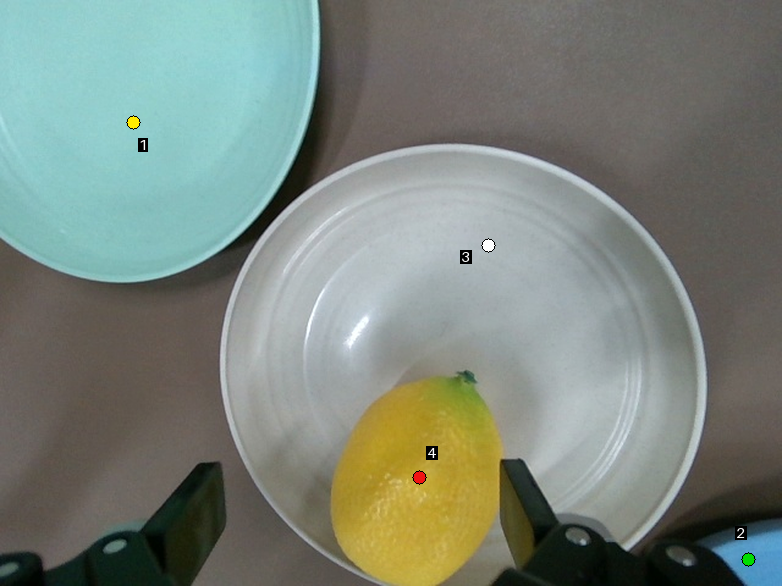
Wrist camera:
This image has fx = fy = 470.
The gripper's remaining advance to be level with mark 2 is 0.4 in.
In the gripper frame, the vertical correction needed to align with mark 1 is 5.2 in up.
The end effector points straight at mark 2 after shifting 5.8 in to the right and 1.7 in down.
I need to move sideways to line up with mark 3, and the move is 2.0 in to the right.
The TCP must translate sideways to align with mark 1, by 4.4 in to the left.
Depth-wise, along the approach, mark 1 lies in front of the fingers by 2.9 in.
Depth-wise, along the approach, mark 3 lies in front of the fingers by 1.5 in.
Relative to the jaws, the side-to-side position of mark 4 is 0.8 in to the right.
